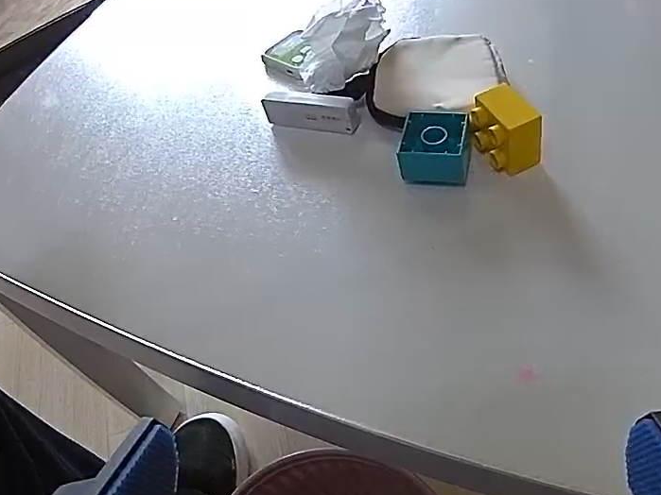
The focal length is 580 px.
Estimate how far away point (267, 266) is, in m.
0.276
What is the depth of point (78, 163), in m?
0.353
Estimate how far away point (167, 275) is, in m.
0.283
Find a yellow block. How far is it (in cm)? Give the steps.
Pixel: (505, 124)
Endpoints: (478, 95), (536, 163)
Size in the image = sqrt((536 - 478)^2 + (163 - 95)^2) = 89 px
Actual size ≈ 4.4 cm
Depth = focal length * actual size / size in the image = 580 * 4.4 / 89 = 28.7 cm
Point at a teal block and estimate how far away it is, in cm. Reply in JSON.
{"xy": [437, 141], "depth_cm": 28.5}
